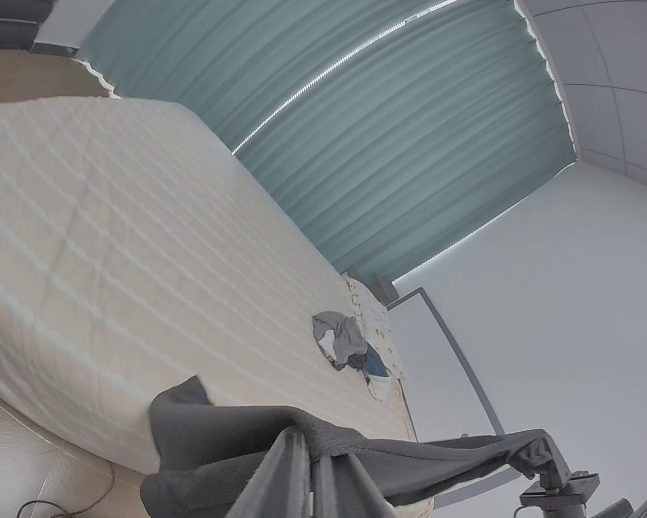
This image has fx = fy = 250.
Is the distance from the camera to the spot at pixel [277, 175] greater than the distance to the spot at pixel [457, 431]?
[1] Yes
[2] No
[1]
Is the distance from the camera to the spot at pixel [343, 355] greater than the distance to the spot at pixel [526, 175]?
[1] No
[2] Yes
[1]
I want to know how far the spot at pixel [501, 111] is from the camera.
[1] 2.79 m
[2] 1.65 m
[2]
